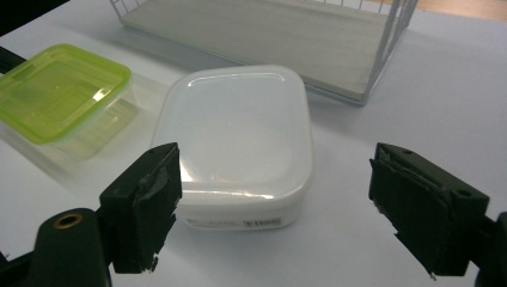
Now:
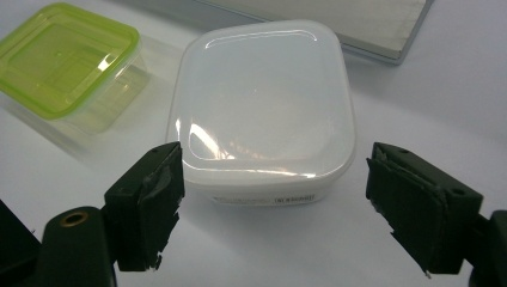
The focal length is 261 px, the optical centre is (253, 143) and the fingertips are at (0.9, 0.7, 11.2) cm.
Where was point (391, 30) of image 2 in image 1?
[355, 76]
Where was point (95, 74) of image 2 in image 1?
[87, 106]
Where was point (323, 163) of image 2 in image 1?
[284, 185]
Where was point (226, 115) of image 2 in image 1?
[202, 143]
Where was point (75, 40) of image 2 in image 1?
[73, 75]
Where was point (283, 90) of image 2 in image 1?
[254, 122]
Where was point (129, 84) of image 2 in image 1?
[119, 116]
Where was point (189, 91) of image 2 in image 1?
[170, 121]
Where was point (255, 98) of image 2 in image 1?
[228, 129]
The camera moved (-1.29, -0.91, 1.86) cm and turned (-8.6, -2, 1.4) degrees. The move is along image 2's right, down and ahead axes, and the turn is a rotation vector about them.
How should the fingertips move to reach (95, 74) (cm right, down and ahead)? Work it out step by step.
In image 1: (87, 106)
Lens distortion: small
Without the rotation = (87, 106) rotated by (8.6, 2, -1.4) degrees = (93, 70)
Disparity in y = 70 − 74 = -4 px, too small to triangulate
Estimated depth ≈ 22.0 cm
Right of the camera = (x − centre x) × depth ÷ focal length = (95 − 253) × 22.0 ÷ 261 = -13.3 cm
Down from the camera = (y − centre y) × depth ÷ focal length = (74 − 143) × 22.0 ÷ 261 = -5.8 cm
Offset = (right, down, depth) − fingertips = (-13.3, -5.8, 22.0) − (0.9, 0.7, 11.2) = (-14.2, -6.5, 10.8) cm
If I closed now, would that point be between the fingertips? no
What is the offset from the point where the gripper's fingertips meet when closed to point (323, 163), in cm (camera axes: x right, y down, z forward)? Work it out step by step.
In image 1: (284, 185)
Lens distortion: small
Without the rotation = (284, 185) rotated by (8.6, 2, -1.4) degrees = (293, 145)
Disparity in x = 293 − 323 = -30 px
Pixels from centre = 293 − 253 = 40 px
Depth = (focal length × move right − pixels from centre × move ahead) ÷ disparity = (261 × (-1.29) − 40 × 1.86) ÷ (-30) = (-336.69 − 74.4) ÷ (-30) = -411.09 ÷ (-30) = 13.7 cm
Right of the camera = (x − centre x) × depth ÷ focal length = (323 − 253) × 13.7 ÷ 261 = 3.7 cm
Down from the camera = (y − centre y) × depth ÷ focal length = (163 − 143) × 13.7 ÷ 261 = 1.0 cm
Offset = (right, down, depth) − fingertips = (3.7, 1.0, 13.7) − (0.9, 0.7, 11.2) = (2.8, 0.3, 2.5) cm
If I closed now, would that point be between the fingertips? no
